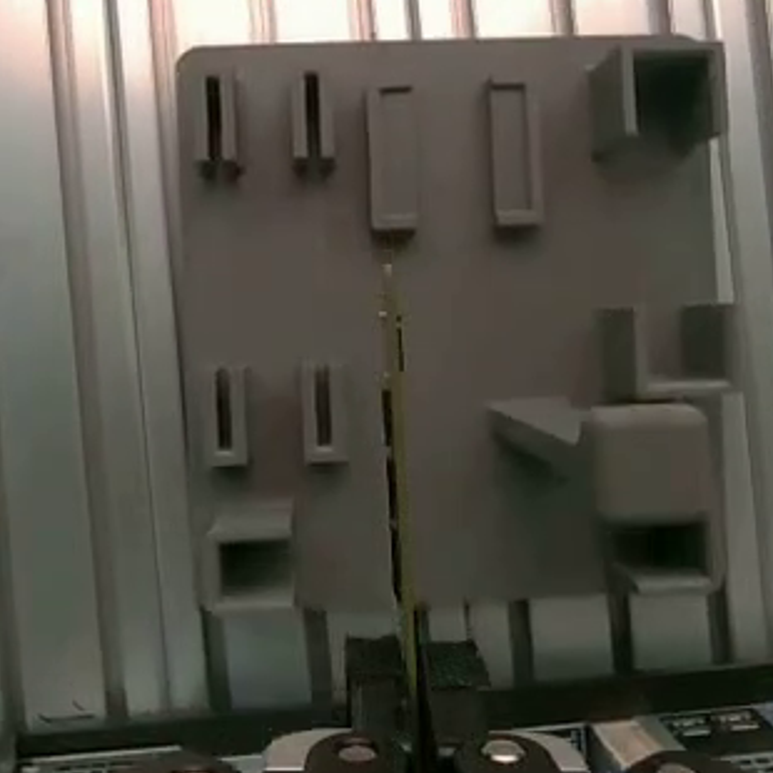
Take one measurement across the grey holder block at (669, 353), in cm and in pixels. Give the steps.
True span ≈ 4.6 cm
Edges: (603, 356), (732, 351)
Apparent span = √((732 - 603)² + (356 - 351)²) = 129 px
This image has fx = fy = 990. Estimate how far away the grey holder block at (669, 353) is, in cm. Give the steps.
Distance from the camera = focal length × true span / apparent span = 990 × 4.6 / 129 = 35.3 cm
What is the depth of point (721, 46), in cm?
34.8
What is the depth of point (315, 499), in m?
0.379
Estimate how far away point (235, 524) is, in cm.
35.0
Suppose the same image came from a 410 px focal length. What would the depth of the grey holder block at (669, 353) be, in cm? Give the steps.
Distance from the camera = focal length × true span / apparent span = 410 × 4.6 / 129 = 14.6 cm
